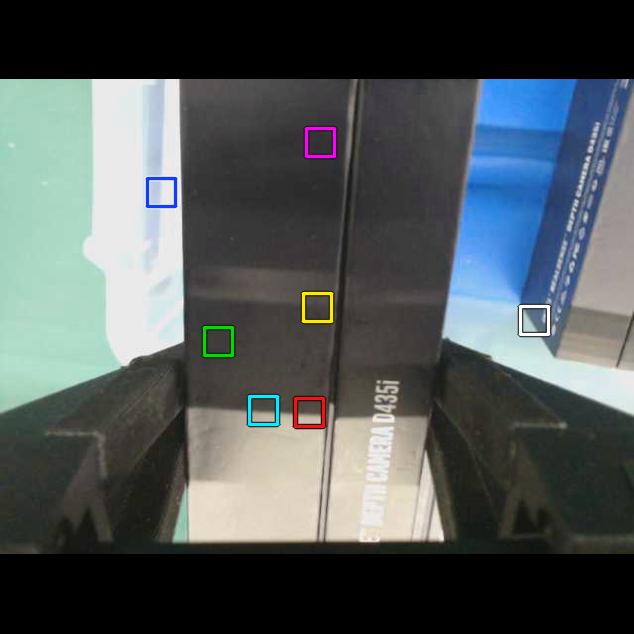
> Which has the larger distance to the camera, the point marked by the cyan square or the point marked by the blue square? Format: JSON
{"estimate": "point marked by the blue square"}
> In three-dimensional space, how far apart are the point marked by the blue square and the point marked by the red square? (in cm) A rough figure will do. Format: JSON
{"estimate_cm": 20}
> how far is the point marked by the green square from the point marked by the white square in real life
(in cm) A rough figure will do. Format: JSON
{"estimate_cm": 28}
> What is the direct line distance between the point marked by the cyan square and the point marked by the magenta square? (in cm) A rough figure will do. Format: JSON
{"estimate_cm": 5}
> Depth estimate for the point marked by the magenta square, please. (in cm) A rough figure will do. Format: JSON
{"estimate_cm": 11}
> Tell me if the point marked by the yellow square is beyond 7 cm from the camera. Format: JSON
{"estimate": true}
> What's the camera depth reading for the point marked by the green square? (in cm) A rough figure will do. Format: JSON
{"estimate_cm": 13}
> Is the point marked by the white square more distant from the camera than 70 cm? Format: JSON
{"estimate": false}
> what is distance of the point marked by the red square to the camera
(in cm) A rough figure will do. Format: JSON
{"estimate_cm": 13}
